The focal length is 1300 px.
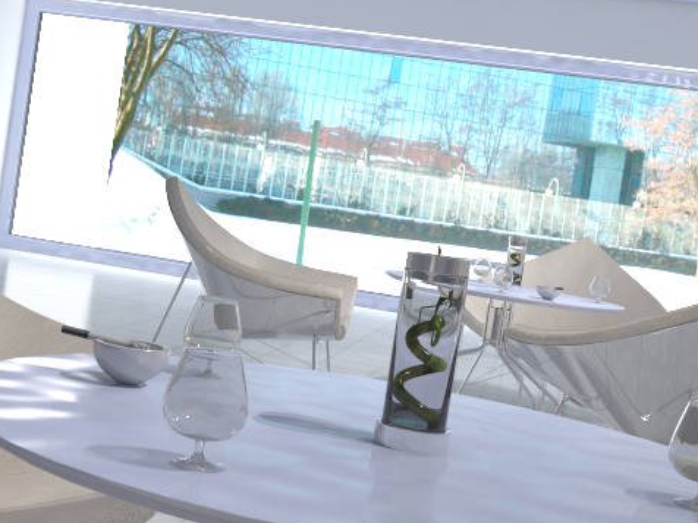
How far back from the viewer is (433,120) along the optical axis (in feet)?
36.7

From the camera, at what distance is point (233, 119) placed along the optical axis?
11464 mm

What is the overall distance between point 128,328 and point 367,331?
204cm

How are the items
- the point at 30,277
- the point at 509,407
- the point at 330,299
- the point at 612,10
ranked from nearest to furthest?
the point at 509,407, the point at 330,299, the point at 30,277, the point at 612,10

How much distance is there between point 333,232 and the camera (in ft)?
37.2

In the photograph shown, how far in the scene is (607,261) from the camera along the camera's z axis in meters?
5.75

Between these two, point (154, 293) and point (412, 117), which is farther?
point (412, 117)

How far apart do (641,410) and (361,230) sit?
25.4 ft

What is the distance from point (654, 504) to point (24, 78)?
9.45 m

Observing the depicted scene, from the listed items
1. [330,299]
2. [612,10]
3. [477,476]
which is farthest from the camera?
[612,10]

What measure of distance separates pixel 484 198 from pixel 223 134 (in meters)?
2.36

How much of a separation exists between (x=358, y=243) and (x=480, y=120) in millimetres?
1476

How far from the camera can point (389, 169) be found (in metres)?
11.3

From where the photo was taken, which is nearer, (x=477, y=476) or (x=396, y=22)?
(x=477, y=476)

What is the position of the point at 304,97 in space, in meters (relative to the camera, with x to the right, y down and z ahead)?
(-0.39, -1.44, 11.36)

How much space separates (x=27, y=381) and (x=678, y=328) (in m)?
2.48

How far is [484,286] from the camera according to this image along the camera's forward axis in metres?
4.58

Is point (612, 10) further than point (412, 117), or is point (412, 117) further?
point (412, 117)

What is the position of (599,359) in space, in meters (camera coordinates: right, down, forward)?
(0.67, 0.26, 3.57)

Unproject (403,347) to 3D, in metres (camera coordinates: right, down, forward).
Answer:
(0.05, 0.08, 1.24)

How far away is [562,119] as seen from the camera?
11037mm

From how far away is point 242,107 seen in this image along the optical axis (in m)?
11.5

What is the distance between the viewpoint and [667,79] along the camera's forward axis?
366 inches
